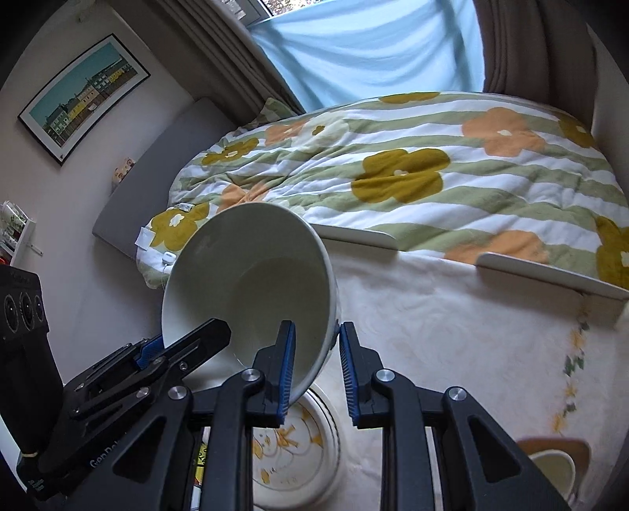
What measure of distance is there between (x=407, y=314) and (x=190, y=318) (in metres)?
0.225

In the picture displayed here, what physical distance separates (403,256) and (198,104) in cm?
153.4

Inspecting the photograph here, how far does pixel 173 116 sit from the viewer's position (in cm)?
105.8

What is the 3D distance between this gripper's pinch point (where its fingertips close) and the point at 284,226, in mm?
63

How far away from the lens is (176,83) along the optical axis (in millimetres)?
991

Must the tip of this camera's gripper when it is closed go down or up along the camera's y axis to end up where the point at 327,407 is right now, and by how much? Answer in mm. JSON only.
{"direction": "down", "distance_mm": 105}

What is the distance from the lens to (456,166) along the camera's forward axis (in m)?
0.535

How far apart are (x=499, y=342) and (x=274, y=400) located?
249 mm

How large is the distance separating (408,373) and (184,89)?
1.775 metres

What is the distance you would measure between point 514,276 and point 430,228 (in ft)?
0.955

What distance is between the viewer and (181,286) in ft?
0.470

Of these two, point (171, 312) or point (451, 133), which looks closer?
point (171, 312)

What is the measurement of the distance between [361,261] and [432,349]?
0.146 m

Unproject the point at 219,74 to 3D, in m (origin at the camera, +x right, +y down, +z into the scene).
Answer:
(-0.581, -1.178, 1.017)

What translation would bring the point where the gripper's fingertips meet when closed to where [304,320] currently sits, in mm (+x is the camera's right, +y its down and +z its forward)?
(-8, -4, 19)

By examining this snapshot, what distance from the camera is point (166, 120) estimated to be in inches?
40.21

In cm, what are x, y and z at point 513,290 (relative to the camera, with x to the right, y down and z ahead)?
(22.6, 2.5, 20.7)

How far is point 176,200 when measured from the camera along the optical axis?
0.992m

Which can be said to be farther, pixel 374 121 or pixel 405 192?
pixel 374 121

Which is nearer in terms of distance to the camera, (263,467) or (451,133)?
(263,467)

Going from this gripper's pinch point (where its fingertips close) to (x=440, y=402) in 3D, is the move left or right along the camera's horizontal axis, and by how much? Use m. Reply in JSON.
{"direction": "right", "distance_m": 0.041}

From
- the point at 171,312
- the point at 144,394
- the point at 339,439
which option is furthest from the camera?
the point at 339,439

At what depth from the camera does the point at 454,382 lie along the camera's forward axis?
20.1cm

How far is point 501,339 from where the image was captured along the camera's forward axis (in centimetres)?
19.5

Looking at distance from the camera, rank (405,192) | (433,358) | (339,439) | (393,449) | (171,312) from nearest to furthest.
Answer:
1. (393,449)
2. (171,312)
3. (339,439)
4. (433,358)
5. (405,192)

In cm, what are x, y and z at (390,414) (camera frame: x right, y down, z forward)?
(2.3, 4.5, 6.2)

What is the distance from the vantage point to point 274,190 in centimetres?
85.7
